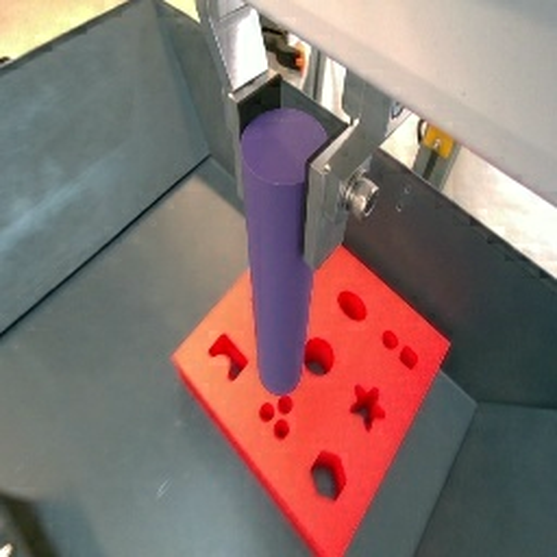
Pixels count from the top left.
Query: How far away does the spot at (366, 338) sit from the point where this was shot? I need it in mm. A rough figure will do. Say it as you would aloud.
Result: Three hundred ninety-eight millimetres.
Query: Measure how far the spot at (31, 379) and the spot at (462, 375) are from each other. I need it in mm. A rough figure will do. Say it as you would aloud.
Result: Five hundred thirty-six millimetres.
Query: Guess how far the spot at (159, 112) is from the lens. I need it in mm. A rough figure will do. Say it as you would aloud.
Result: Five hundred forty-six millimetres.
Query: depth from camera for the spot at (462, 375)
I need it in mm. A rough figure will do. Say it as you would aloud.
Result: Four hundred nineteen millimetres.
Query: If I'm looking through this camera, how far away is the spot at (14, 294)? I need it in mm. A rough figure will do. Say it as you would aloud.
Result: Four hundred forty-six millimetres.
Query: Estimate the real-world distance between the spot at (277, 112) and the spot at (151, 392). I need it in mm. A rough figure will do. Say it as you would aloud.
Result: Three hundred fifty-three millimetres.
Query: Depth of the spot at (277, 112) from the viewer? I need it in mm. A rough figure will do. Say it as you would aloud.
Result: One hundred thirty-seven millimetres.
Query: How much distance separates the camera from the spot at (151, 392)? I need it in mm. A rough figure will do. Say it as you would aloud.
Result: Four hundred sixteen millimetres.
